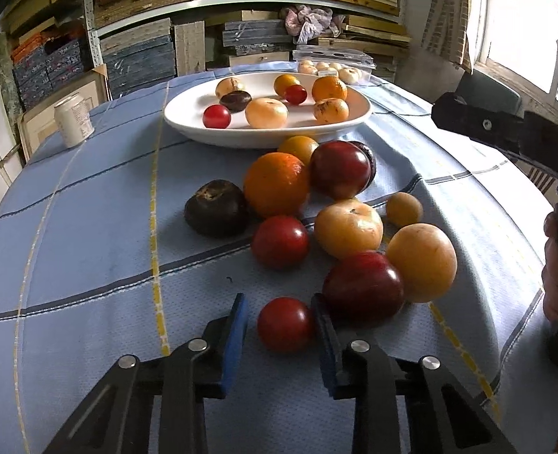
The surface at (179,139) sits 26 cm from the camera.
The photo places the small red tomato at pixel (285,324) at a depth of 10 cm.
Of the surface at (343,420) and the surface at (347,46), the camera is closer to the surface at (343,420).
